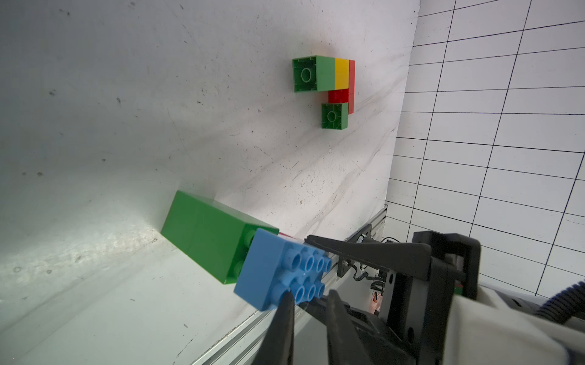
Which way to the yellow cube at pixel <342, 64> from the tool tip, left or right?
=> right
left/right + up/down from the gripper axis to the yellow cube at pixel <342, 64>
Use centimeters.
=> right: 4.8 centimeters, up: 9.7 centimeters
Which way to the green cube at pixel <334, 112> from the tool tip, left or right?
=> right
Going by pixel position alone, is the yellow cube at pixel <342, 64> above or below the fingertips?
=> above
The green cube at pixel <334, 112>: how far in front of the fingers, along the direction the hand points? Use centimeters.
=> 22.7 centimeters
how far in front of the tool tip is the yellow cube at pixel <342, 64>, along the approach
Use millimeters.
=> 221 millimeters
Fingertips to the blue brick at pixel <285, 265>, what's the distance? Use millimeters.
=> 16 millimeters
